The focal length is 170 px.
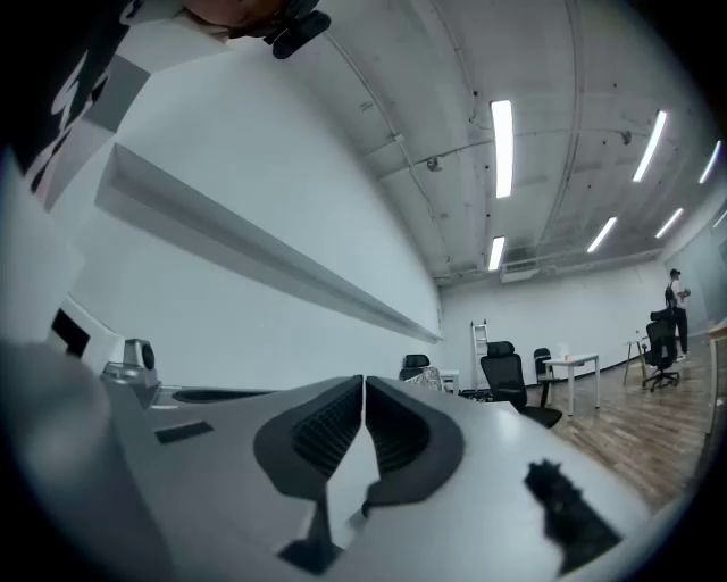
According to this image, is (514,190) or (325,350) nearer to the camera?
(325,350)

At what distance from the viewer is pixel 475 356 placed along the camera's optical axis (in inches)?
155.19

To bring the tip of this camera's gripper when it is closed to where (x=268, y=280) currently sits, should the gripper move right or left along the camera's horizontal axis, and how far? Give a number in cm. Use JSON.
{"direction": "left", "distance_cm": 45.3}

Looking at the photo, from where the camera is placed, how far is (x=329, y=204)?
3.352ft

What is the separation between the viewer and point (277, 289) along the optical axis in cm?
77.7

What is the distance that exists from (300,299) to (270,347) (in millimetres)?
295

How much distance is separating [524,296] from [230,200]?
225.42 inches

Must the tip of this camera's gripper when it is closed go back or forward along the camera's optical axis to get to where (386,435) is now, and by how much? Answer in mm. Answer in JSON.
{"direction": "back", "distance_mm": 25}

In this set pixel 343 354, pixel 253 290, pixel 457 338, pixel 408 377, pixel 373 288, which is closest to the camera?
pixel 253 290

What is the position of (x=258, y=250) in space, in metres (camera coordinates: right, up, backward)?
(-0.504, 0.179, -0.712)

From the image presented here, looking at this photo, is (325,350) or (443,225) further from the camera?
(443,225)

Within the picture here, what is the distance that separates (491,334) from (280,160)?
527.5 centimetres

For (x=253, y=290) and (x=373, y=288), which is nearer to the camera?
(x=253, y=290)

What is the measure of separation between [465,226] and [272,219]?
3160mm

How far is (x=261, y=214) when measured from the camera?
60.3 centimetres

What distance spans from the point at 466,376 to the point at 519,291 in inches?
107.79

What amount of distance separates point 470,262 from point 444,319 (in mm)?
1755

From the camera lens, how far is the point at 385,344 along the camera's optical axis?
1.689 meters

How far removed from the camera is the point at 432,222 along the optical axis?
8.459 feet

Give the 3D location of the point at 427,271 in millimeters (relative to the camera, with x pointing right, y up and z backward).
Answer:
(1392, 406, -3752)

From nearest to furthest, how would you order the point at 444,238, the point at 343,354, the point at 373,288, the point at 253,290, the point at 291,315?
the point at 253,290 → the point at 291,315 → the point at 343,354 → the point at 373,288 → the point at 444,238

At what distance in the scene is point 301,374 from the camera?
0.798 metres

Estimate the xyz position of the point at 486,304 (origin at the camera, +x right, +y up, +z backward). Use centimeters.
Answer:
(330.8, -41.6, -413.7)

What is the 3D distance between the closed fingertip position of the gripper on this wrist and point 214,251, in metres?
0.758

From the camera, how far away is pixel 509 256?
3424mm

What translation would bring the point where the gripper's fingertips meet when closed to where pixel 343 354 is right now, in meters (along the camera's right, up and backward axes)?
(-0.148, -0.390, -1.008)

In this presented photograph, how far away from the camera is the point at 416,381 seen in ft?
6.008
